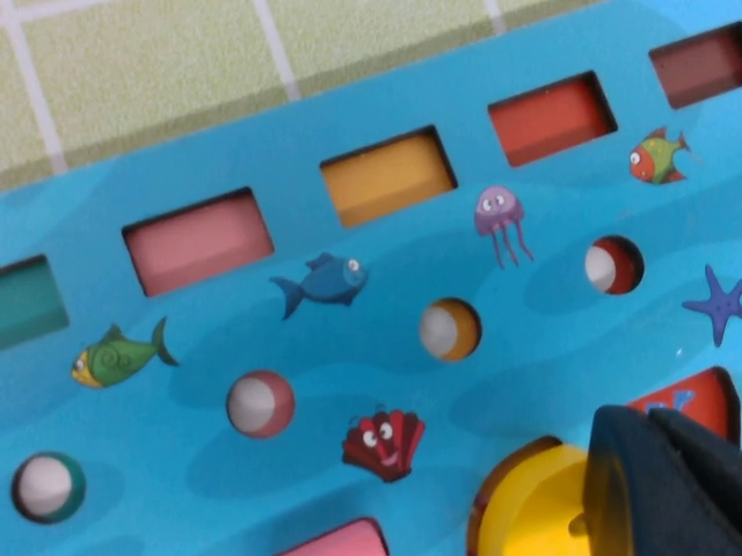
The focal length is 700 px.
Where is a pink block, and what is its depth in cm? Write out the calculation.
Position in the image: (179, 249)
Edge pixels: (134, 264), (262, 222)
Apparent size = sqrt((262 - 134)^2 + (264 - 222)^2) = 135 px
Actual size: about 2.5 cm
Distance = focal length * actual size / apparent size = 700 * 2.5 / 135 = 13.0 cm
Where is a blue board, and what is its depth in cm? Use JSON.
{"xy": [181, 485], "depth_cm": 12.6}
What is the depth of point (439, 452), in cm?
13.4
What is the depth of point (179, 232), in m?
0.134
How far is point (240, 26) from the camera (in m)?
0.147
